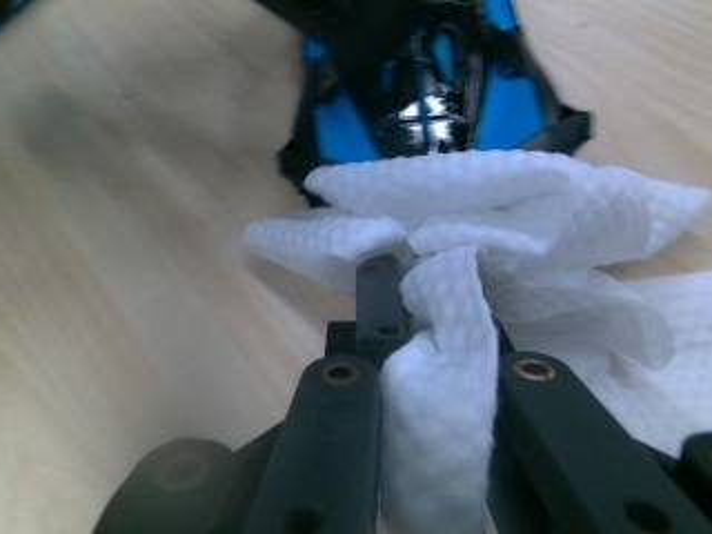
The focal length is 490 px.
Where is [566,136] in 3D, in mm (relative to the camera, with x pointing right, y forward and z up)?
(36, 82, 22)

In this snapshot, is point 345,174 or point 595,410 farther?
point 345,174

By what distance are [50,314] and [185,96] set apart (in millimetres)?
87

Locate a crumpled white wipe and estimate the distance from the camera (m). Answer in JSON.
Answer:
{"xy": [517, 223], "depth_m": 0.084}

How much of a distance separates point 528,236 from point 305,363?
0.063 metres

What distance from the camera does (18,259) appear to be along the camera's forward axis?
0.488 feet

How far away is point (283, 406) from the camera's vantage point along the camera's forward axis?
11.5 centimetres

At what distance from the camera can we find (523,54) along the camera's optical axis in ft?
0.392

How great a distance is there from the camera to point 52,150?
17.0 centimetres

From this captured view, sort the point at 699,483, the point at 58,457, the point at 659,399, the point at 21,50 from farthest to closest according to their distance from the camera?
the point at 21,50, the point at 58,457, the point at 659,399, the point at 699,483

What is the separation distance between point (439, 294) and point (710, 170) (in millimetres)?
101

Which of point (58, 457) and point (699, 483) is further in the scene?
point (58, 457)

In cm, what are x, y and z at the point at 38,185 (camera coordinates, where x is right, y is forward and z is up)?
(-10.6, 16.3, 2.7)

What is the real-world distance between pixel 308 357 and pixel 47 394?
0.069 m

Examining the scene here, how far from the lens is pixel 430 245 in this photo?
8.7cm

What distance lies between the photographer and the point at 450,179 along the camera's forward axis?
0.269 ft

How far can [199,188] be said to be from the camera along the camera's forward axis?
0.152 metres

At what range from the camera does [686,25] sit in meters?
0.155
